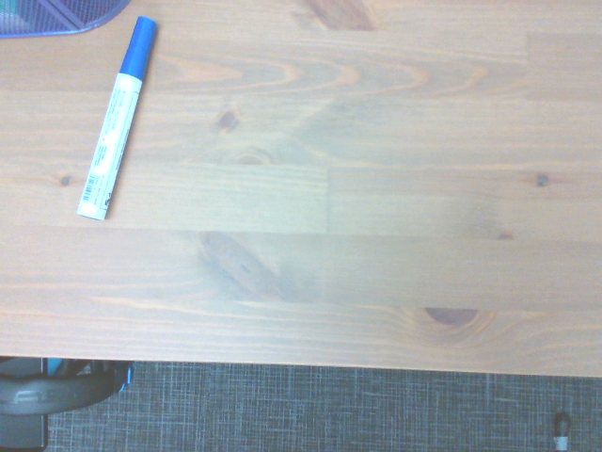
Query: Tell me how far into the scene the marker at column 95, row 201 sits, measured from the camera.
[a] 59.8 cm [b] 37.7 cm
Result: b
